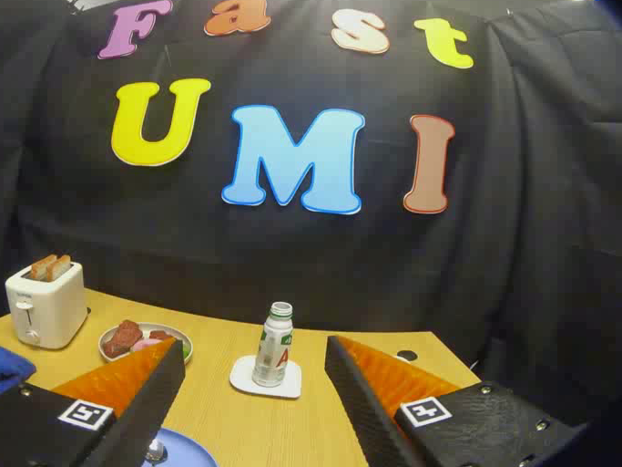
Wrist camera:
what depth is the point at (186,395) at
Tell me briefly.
Relative to the camera, the point at (186,395) sits at a depth of 42.6 centimetres.
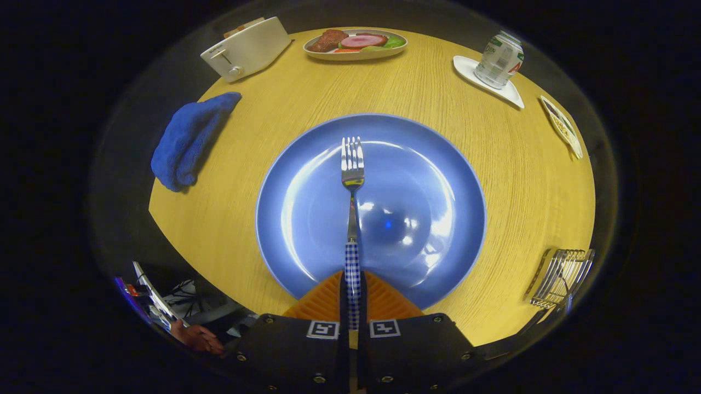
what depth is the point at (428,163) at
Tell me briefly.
Relative to the camera, the point at (428,163) sits at a depth of 15.8 centimetres.
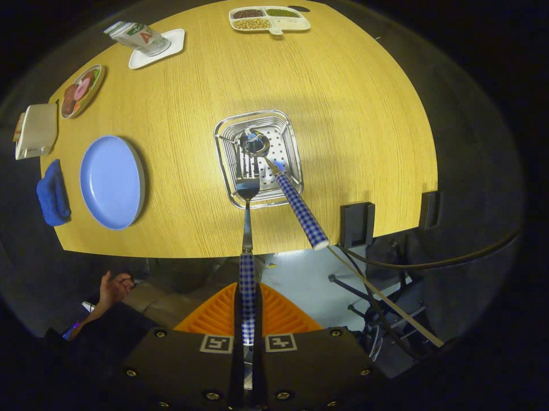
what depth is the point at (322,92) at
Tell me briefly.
Relative to the camera, the point at (322,92) sits at a depth of 23.4 centimetres.
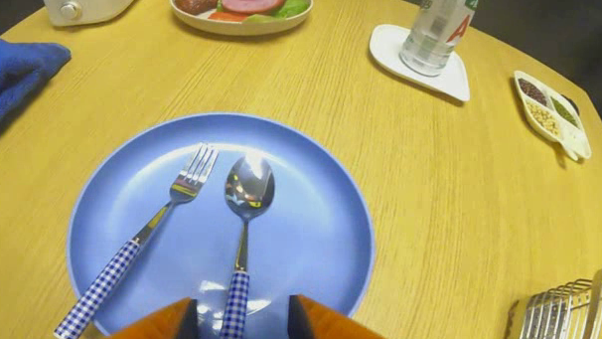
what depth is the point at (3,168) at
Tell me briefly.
Relative to the camera, the point at (3,168) sits at a depth of 21.5 centimetres.
